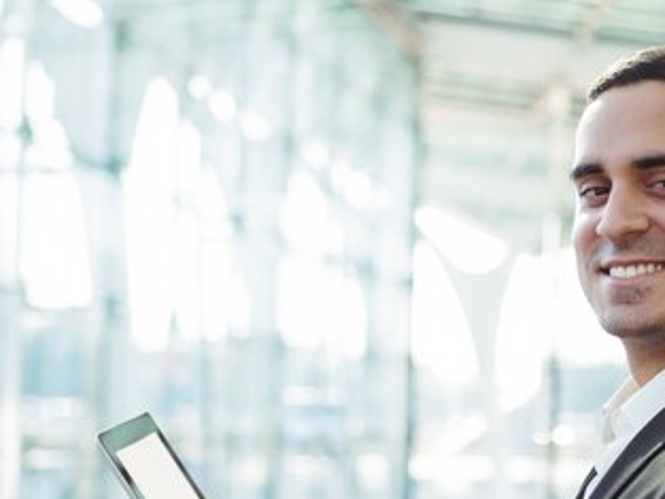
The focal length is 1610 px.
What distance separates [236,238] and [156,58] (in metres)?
1.72

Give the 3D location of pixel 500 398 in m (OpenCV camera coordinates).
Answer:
(1.73, 1.53, 16.48)

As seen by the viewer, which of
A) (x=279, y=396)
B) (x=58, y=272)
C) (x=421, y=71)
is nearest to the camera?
(x=58, y=272)

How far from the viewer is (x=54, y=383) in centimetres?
642

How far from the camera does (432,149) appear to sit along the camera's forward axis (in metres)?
17.6

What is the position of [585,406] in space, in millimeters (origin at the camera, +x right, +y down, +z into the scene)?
(2478, 1540, 15648)

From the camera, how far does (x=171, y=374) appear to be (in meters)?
7.81

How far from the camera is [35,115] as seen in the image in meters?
6.15

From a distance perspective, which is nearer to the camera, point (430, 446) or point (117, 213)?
point (117, 213)

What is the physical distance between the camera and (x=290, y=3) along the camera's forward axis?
10.3 metres

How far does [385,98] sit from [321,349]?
313 centimetres

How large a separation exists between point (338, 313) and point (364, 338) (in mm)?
1001

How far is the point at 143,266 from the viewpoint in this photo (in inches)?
291

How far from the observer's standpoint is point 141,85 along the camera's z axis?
7335 millimetres

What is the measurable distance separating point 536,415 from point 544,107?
3211 mm

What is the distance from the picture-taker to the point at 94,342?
6825mm

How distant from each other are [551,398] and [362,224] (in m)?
3.78

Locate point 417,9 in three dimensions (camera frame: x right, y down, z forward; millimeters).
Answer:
(691, -1947, 13094)

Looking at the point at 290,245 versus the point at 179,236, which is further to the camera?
the point at 290,245

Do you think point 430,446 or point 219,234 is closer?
point 219,234

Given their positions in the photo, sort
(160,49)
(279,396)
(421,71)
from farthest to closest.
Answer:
1. (421,71)
2. (279,396)
3. (160,49)

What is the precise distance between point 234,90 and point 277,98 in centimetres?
108

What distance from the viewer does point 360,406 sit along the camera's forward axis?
41.6 feet
